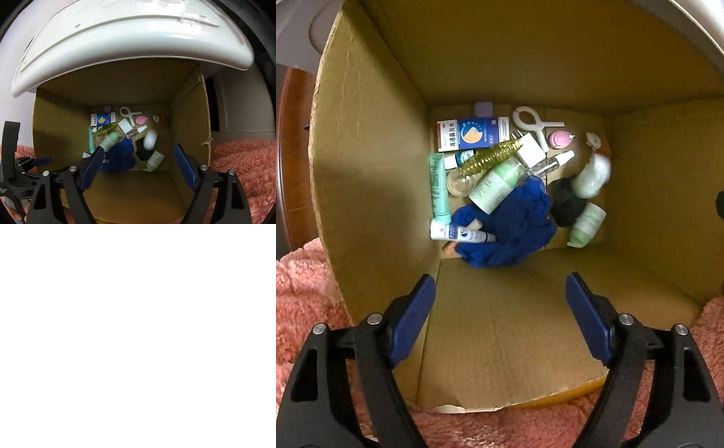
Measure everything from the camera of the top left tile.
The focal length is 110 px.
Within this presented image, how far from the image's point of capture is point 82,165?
71 millimetres

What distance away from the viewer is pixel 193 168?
2.66 inches

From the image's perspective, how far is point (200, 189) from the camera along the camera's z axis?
1.76 inches

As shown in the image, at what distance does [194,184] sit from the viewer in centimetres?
5.6

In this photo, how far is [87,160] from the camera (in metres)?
0.078

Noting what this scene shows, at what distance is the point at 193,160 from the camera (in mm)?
79

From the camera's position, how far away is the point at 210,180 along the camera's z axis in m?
0.050
